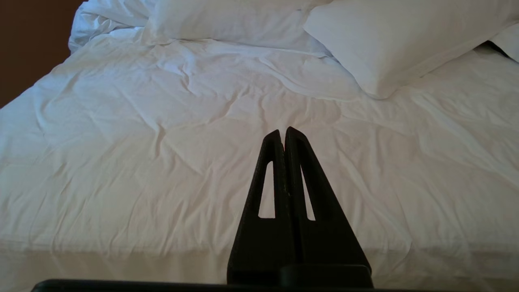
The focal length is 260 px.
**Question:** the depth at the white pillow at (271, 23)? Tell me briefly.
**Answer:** Roughly 962 mm from the viewpoint.

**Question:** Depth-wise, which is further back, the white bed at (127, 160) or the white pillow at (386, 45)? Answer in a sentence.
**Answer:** The white pillow is further.

